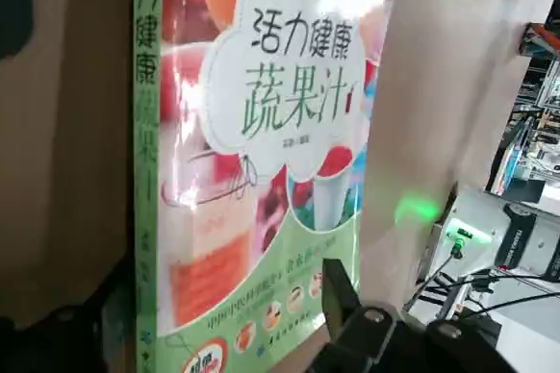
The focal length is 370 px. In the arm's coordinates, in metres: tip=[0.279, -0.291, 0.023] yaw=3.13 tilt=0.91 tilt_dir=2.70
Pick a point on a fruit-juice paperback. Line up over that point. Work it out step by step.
Fruit-juice paperback: at (264, 7)
Going straight down, the gripper lands at: (225, 263)
Offset right in the picture ~ 0.036 m
Offset up in the picture ~ 0.099 m
Picture right, in the arm's axes = (cos(yaw), sin(yaw)) = (cos(3.13), sin(3.13)) = (-1.000, 0.012)
Picture up, in the arm's axes = (-sin(yaw), cos(yaw)) = (-0.012, -1.000)
Move = offset right * picture right + offset up * picture up = 0.036 * (-1.000, 0.012) + 0.099 * (-0.012, -1.000) = (-0.037, -0.099) m
Target = tip + move = (0.279, -0.291) + (-0.037, -0.099) = (0.242, -0.390) m
Distance to move = sqrt((-0.037)**2 + (-0.099)**2) = 0.106 m
Lined up before moving (within 0.02 m)? 0.106 >= 0.02, so no
